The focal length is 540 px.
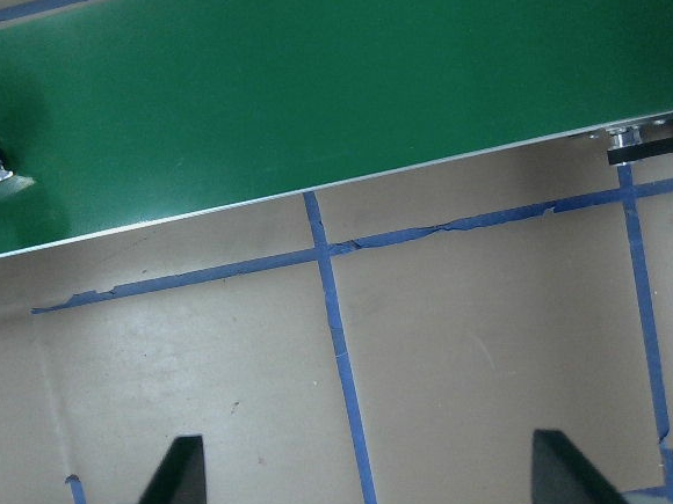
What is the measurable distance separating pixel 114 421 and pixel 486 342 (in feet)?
1.043

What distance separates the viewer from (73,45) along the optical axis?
0.356 meters

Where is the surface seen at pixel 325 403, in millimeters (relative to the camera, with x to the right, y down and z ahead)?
(-9, 125, 445)

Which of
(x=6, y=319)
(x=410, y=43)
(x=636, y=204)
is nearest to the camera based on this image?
(x=410, y=43)

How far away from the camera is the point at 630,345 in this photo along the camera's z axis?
0.428m

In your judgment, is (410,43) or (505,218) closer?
(410,43)

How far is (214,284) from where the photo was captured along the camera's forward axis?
0.440 metres

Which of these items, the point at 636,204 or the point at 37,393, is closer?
the point at 636,204

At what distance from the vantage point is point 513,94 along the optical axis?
13.47 inches

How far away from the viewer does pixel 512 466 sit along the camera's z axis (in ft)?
1.450

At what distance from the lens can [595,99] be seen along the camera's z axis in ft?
1.113

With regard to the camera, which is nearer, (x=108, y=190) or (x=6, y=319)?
(x=108, y=190)

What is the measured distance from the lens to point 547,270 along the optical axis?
42.6cm

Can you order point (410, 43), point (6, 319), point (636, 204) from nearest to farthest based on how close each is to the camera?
1. point (410, 43)
2. point (636, 204)
3. point (6, 319)

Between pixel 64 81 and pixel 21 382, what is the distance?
0.262 m

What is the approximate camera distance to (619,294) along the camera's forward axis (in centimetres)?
42.5

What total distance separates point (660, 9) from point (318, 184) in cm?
23.9

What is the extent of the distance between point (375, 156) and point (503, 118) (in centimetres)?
8.3

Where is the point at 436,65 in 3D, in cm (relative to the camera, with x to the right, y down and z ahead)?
(6.4, -11.9, 34.5)

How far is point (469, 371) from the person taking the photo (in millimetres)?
436

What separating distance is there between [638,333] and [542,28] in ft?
0.808

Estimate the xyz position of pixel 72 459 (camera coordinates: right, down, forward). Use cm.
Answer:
(-22.8, 18.0, 46.1)

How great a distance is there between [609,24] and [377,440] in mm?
345
